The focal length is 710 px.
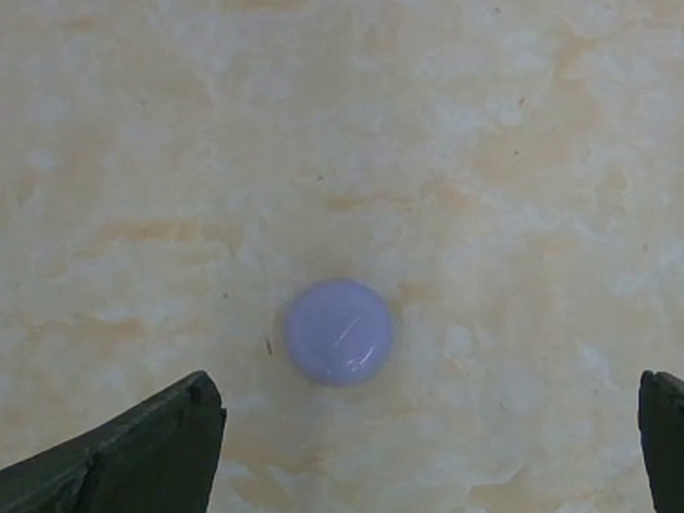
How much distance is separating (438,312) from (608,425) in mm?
96

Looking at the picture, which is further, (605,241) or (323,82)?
(323,82)

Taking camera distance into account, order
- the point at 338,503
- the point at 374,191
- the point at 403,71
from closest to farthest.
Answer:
1. the point at 338,503
2. the point at 374,191
3. the point at 403,71

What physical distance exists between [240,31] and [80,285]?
0.164m

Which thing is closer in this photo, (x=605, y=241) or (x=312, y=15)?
(x=605, y=241)

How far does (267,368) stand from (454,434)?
0.093 meters

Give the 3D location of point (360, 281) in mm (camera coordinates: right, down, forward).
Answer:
(10, 13, 349)

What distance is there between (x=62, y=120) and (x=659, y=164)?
31.7 centimetres

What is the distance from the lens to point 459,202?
1.187 ft

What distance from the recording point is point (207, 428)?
142 millimetres

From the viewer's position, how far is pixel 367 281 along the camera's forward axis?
13.77 inches

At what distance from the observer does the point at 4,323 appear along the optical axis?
357 mm

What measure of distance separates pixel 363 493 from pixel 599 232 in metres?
0.174

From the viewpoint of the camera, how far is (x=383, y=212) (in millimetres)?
363

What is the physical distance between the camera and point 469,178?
1.202 ft

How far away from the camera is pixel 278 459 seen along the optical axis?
1.056ft

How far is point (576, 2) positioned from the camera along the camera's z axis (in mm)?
403

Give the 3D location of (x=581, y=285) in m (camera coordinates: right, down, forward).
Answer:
(0.119, 0.014, 0.340)

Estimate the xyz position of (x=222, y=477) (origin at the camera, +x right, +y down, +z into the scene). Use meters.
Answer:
(-0.053, 0.100, 0.321)

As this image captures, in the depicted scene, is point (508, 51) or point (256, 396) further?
point (508, 51)

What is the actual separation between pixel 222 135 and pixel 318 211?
68 mm

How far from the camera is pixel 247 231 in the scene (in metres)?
0.365

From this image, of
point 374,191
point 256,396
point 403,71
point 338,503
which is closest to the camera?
point 338,503
